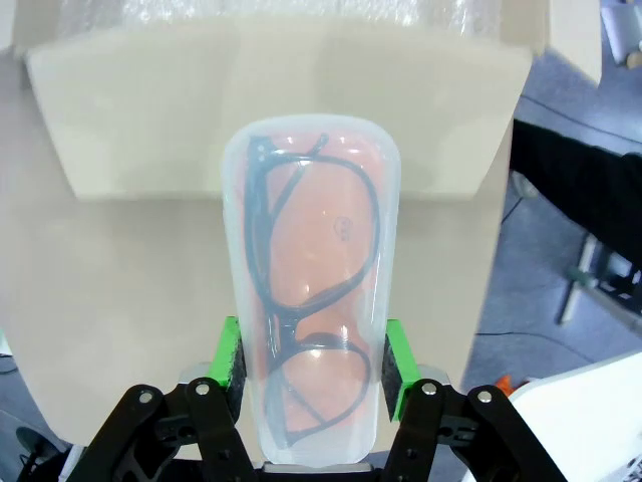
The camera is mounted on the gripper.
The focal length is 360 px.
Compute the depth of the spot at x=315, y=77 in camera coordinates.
Depth: 205mm.
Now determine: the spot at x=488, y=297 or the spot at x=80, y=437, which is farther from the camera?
Probably the spot at x=488, y=297.
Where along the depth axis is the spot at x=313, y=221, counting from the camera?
The depth is 115mm.
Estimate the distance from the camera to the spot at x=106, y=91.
Its depth is about 187mm.
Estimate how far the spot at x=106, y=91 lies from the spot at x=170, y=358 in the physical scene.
It comes to 284mm.
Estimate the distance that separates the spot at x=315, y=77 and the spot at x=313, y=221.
Roughly 130mm.
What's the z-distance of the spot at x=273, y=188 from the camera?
I'd estimate 113mm.
